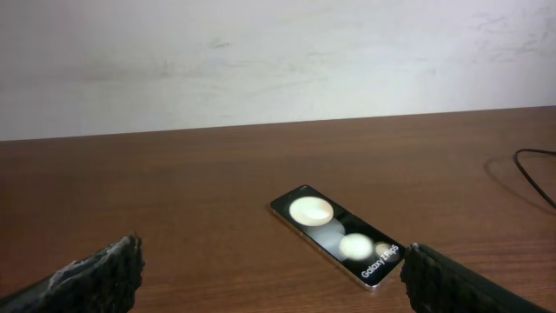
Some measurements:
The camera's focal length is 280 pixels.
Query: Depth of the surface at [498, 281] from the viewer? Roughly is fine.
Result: 11in, roughly.
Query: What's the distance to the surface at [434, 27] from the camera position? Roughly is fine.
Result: Its depth is about 22in.
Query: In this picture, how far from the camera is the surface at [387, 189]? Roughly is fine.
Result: 16in, roughly.
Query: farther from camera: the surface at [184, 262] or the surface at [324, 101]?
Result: Probably the surface at [324, 101].
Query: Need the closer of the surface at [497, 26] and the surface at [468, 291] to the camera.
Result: The surface at [468, 291] is closer.
